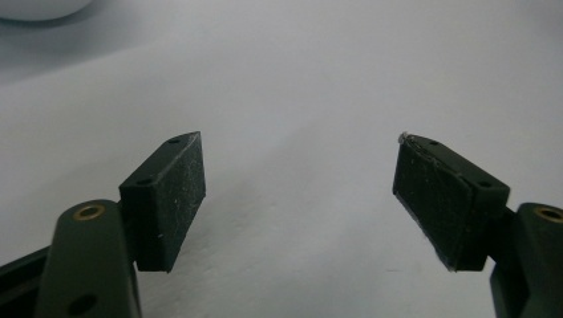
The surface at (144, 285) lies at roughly 11.3cm from the camera.
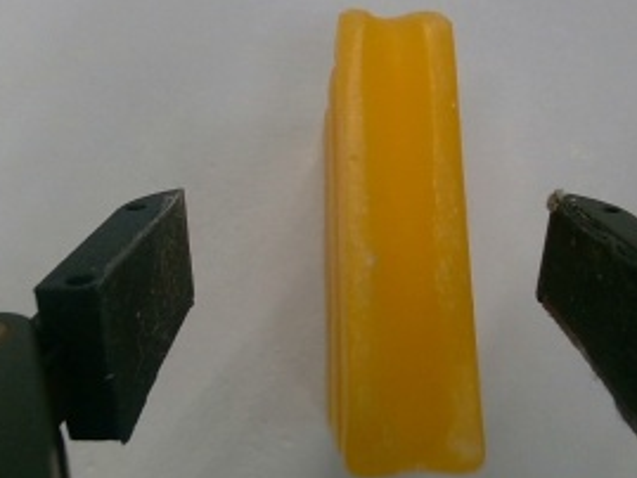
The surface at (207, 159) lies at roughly 18.7cm from the camera.
